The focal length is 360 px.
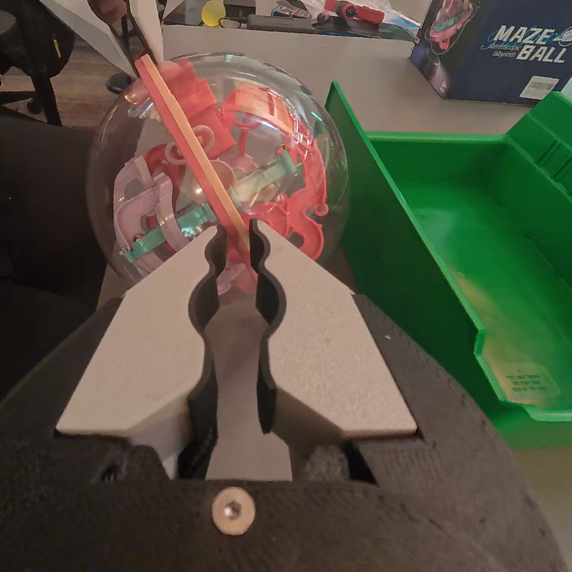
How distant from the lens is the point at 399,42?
70.8cm

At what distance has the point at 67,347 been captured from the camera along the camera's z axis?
0.243 ft

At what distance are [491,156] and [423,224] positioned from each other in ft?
0.38

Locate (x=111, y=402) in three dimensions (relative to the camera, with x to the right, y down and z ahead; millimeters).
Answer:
(-33, 22, 66)

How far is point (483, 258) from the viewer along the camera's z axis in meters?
0.35

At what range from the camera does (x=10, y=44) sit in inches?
14.59

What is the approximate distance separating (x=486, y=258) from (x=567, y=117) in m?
0.14

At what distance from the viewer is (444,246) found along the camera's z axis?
35.1 cm

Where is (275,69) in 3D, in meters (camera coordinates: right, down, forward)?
(-0.007, -0.110, 0.175)

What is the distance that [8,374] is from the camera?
0.27 m

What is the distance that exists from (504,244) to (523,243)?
1.9 centimetres

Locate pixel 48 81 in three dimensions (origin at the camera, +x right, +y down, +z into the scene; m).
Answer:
(-0.506, -0.437, 0.674)

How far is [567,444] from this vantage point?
251 millimetres

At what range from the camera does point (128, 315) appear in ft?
0.28

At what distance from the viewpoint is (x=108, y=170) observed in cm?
15.8
